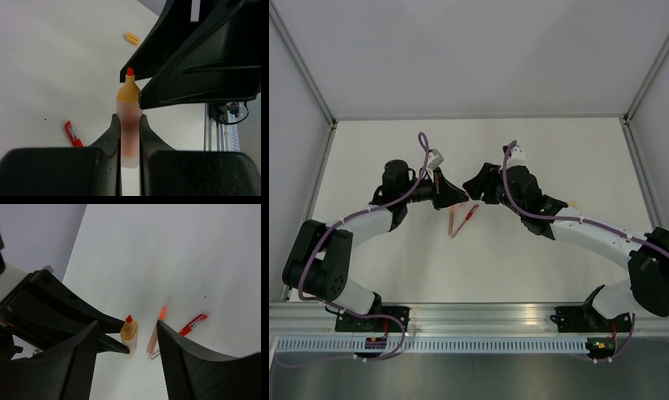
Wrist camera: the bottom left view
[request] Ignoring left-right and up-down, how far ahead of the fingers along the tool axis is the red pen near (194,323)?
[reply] about 7.4 centimetres
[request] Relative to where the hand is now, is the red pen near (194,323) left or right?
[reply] right
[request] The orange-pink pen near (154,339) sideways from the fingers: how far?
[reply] 5.2 centimetres right
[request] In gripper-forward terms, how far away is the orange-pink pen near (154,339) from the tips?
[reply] about 7.4 centimetres
